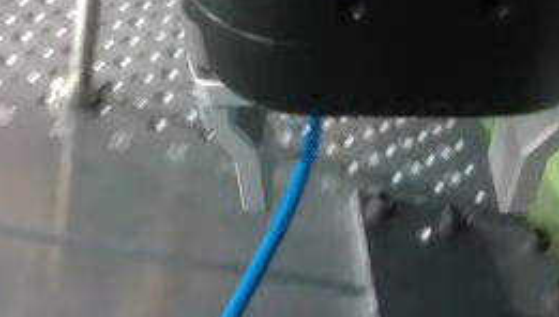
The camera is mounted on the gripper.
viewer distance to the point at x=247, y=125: 6.1 in
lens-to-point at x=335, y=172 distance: 10.5 in
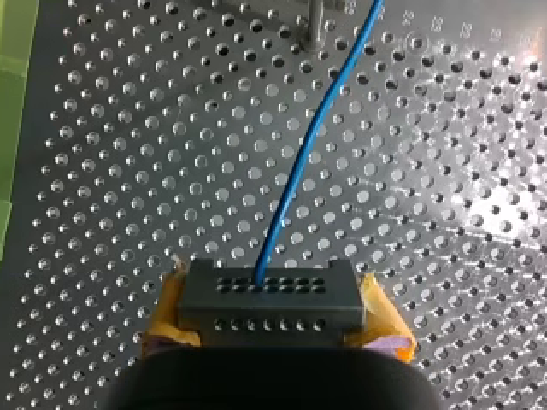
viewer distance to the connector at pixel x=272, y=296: 4.7 in
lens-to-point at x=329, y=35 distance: 14.2 in
